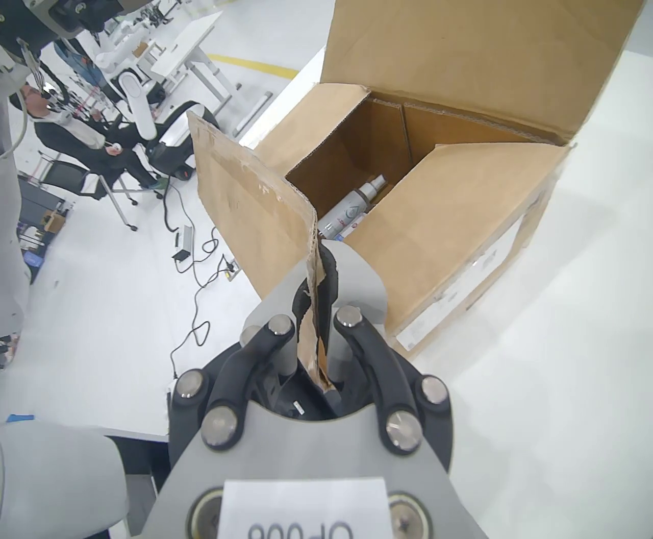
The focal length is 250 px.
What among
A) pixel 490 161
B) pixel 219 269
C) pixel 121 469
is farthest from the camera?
pixel 219 269

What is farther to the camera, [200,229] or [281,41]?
[281,41]

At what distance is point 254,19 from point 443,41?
4.425m

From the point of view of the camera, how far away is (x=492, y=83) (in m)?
0.161

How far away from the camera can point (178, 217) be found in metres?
1.966

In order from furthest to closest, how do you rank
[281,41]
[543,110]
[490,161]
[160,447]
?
[281,41], [160,447], [490,161], [543,110]

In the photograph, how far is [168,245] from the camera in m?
1.872

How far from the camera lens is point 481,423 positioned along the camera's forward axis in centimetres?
23.9

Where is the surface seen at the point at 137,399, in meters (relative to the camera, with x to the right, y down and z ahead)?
(-1.062, 0.840, 1.448)

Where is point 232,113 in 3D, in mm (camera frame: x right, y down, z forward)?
(-740, -1352, 2214)

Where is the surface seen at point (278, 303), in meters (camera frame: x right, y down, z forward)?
(-0.014, 0.017, 0.098)

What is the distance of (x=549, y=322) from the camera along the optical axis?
237mm

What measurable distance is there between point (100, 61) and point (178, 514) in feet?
7.656

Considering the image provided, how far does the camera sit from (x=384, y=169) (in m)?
0.341

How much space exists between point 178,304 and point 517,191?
173.7 centimetres

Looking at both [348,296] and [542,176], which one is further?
[542,176]

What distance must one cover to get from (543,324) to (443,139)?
218mm

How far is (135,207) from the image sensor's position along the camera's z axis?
2514 millimetres

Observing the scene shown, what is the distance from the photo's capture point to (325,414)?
2.330 feet

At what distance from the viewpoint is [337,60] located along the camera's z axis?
28.1cm

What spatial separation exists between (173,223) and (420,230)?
7.129ft

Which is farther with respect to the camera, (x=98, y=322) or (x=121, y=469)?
(x=98, y=322)

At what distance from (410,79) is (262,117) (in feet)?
1.998
